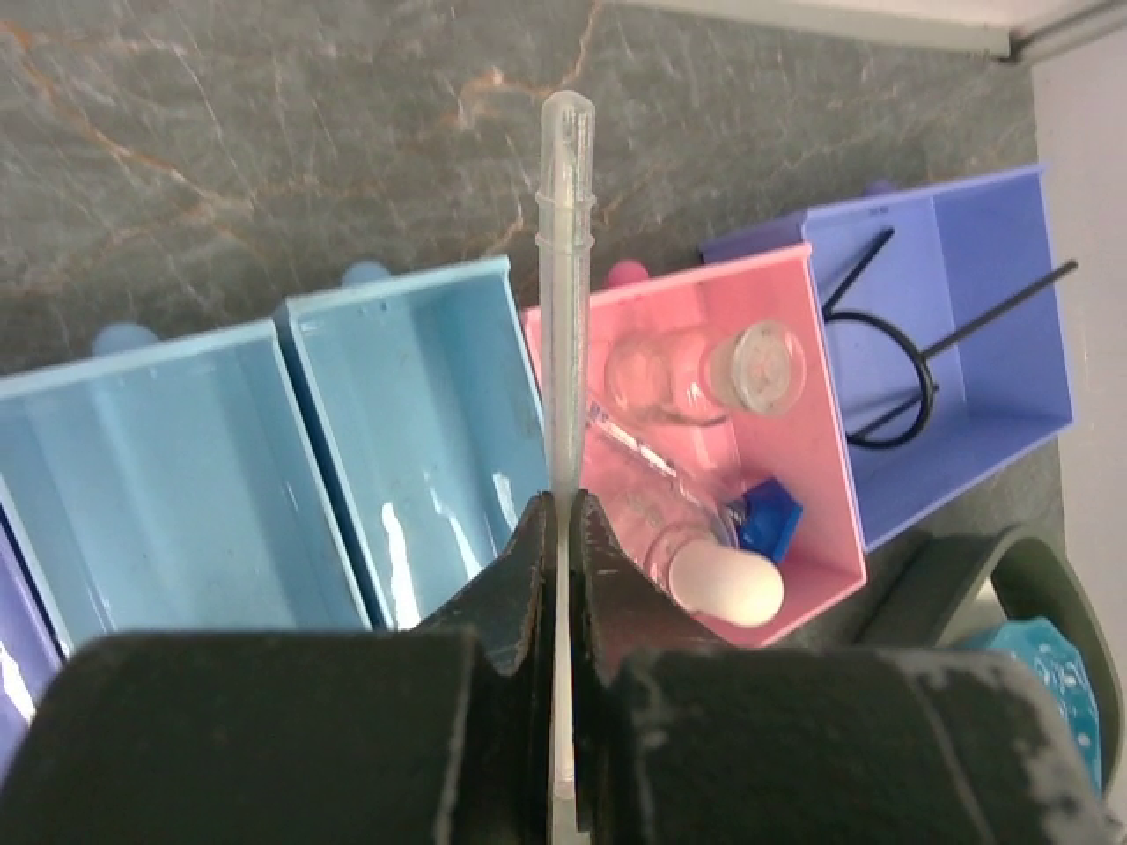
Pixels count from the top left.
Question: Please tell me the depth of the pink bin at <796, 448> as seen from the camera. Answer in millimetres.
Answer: The camera is 347mm from the pink bin at <796, 448>.

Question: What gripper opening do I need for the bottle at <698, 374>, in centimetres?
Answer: That'd be about 4.3cm.

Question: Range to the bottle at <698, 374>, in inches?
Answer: The camera is 11.4in from the bottle at <698, 374>.

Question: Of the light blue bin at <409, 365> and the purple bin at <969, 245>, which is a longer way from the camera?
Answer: The purple bin sits farther back.

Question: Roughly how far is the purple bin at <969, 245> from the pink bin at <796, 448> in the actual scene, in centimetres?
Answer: roughly 23.8cm

